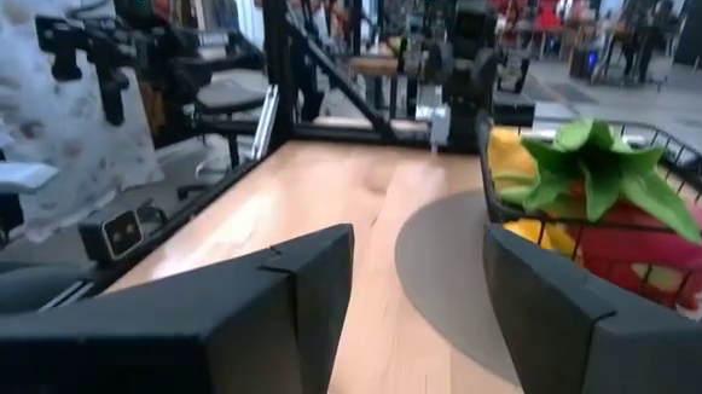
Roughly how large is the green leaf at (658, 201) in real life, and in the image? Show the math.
Real size ≈ 6.5 cm
Endpoints: (628, 171), (700, 243)
Size in pixels = √((700 − 628)² + (243 − 171)²) = 102 px
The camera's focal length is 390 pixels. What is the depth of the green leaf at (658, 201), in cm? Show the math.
Distance from the camera = focal length × real size / size in pixels = 390 × 6.5 / 102 = 24.9 cm
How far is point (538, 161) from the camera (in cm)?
26.8
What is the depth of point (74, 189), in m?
2.195
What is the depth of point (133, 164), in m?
2.603
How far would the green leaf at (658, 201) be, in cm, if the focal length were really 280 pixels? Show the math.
Distance from the camera = focal length × real size / size in pixels = 280 × 6.5 / 102 = 17.8 cm
